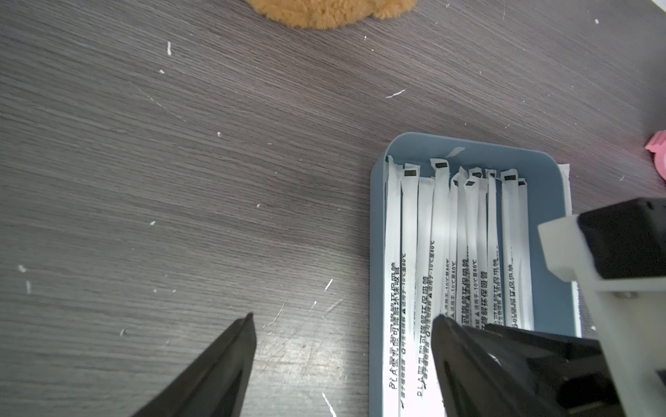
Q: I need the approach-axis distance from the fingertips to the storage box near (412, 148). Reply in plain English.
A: In the pointing direction, the distance still to close between the jaws and the storage box is 0.13 meters.
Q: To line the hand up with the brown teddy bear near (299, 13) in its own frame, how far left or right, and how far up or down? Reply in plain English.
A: The sideways and vertical offset from the gripper's axis to the brown teddy bear near (299, 13) is 0.03 meters left and 0.13 meters up.
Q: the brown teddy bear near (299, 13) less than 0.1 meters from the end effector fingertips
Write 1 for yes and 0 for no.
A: 0
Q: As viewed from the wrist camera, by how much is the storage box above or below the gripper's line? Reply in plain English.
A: Aligning the fingers with the storage box, as seen in the wrist camera, takes a vertical move of 0.04 meters up.
